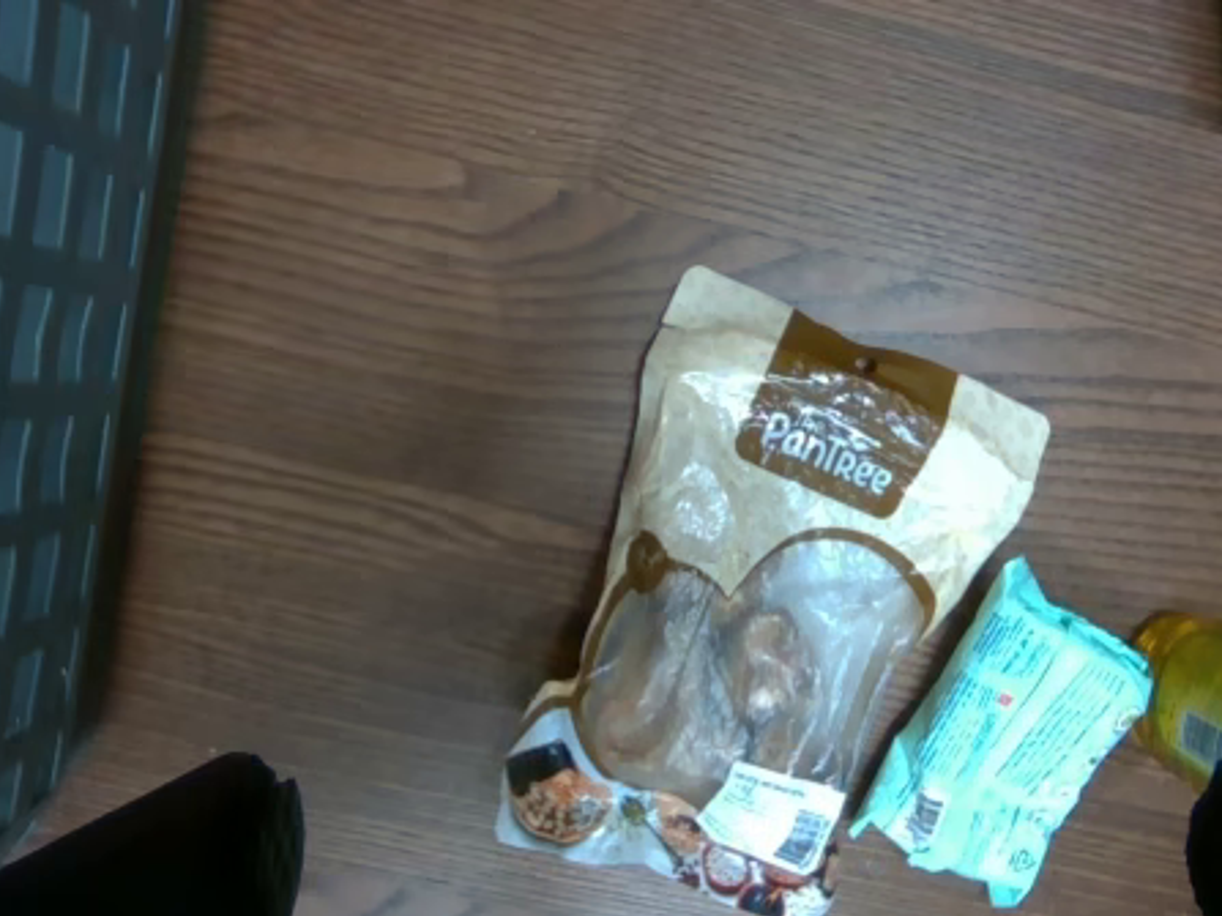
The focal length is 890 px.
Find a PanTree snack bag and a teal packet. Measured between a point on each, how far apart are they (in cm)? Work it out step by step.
PanTree snack bag: at (835, 463), depth: about 33.2 cm
Teal packet: at (1034, 701), depth: about 33.6 cm
Difference across the image: about 11.8 cm
Depth difference = 33.6 - 33.2 = 0.4 cm
Straight-line distance = sqrt(difference across the image^2 + depth difference^2) = sqrt(11.8^2 + 0.4^2) = 11.8 cm
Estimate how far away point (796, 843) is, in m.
0.330
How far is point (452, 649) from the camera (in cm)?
34.9
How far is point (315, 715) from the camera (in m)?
0.348
